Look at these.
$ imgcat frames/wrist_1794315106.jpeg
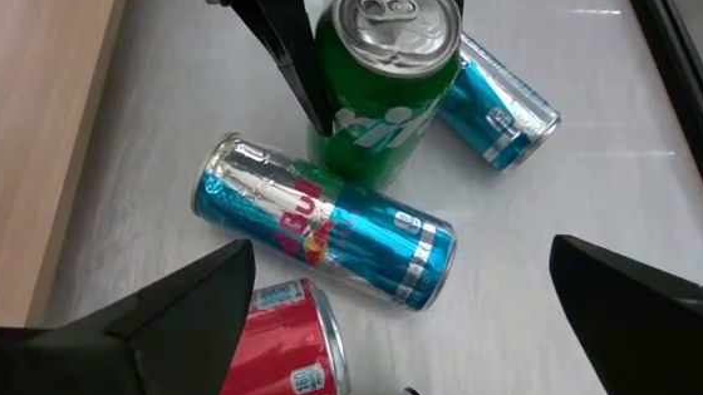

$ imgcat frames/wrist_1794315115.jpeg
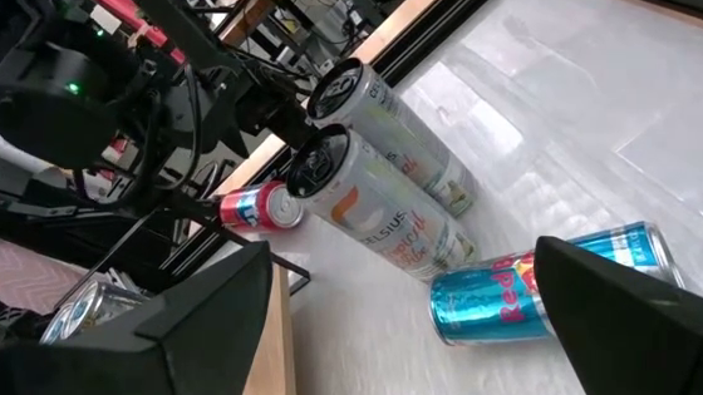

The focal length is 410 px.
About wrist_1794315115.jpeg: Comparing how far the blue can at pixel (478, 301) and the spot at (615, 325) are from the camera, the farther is the blue can at pixel (478, 301).
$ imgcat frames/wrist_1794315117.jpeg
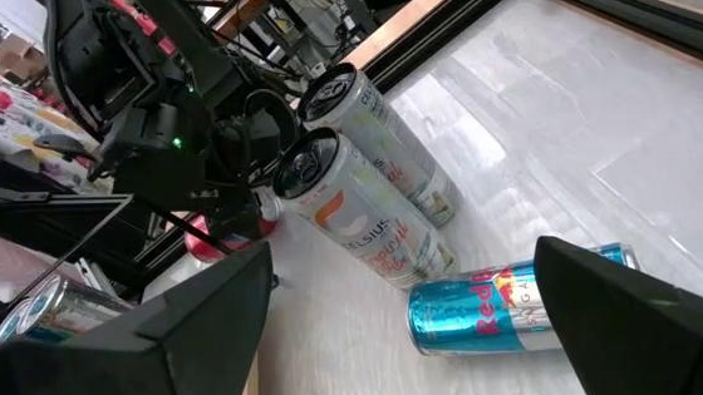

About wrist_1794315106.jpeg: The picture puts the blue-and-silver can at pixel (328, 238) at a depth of 20 centimetres.
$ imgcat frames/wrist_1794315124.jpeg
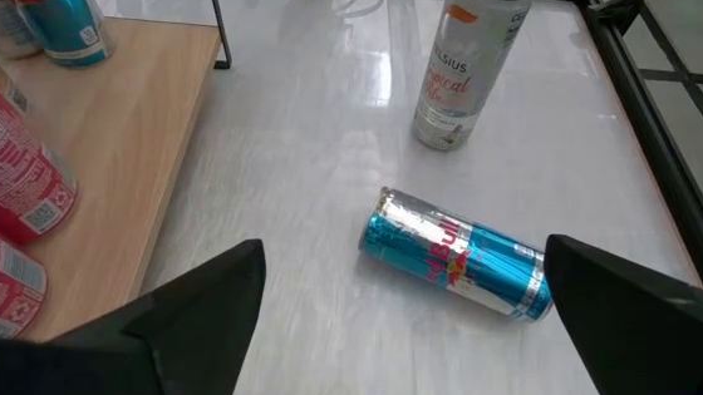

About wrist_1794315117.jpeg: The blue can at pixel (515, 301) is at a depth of 23 centimetres.
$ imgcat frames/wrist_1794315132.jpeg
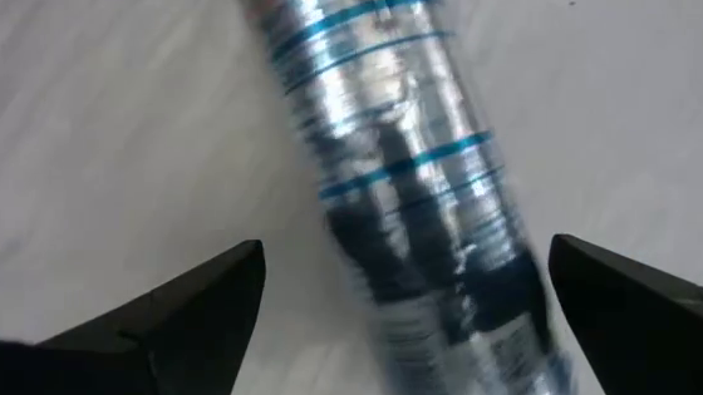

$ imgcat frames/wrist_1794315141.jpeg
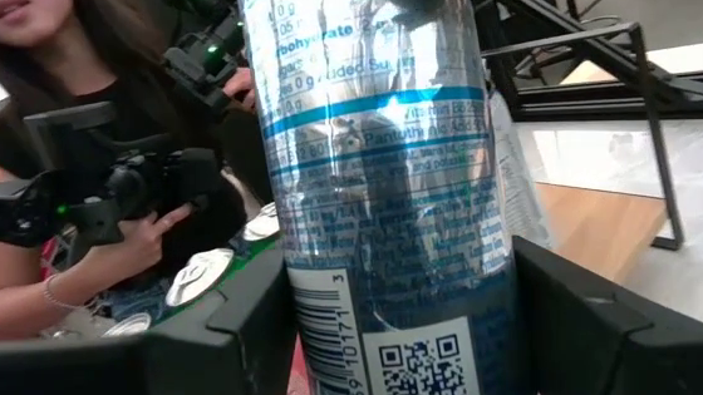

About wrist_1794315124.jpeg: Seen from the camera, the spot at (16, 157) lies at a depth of 22 centimetres.
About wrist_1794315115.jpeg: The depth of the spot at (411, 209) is 27 centimetres.
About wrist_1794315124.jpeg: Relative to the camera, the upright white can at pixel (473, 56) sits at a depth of 29 centimetres.
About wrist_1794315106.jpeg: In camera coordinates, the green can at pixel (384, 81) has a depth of 16 centimetres.
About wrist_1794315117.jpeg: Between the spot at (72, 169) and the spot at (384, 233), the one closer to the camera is the spot at (384, 233).
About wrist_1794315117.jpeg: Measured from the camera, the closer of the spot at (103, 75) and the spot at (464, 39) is the spot at (103, 75).
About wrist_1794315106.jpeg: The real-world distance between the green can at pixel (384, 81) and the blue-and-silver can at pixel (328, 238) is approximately 8 centimetres.
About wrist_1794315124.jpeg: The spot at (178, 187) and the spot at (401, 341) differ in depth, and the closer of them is the spot at (401, 341).
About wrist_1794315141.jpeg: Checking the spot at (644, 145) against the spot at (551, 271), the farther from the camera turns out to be the spot at (644, 145).
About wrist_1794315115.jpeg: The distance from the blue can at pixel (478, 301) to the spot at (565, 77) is 23 centimetres.
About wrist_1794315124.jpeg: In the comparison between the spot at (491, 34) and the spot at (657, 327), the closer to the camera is the spot at (657, 327).
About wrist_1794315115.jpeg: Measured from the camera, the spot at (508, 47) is 43 centimetres away.
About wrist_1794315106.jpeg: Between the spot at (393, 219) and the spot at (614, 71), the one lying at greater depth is the spot at (614, 71).
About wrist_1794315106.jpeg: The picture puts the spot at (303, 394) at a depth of 17 centimetres.
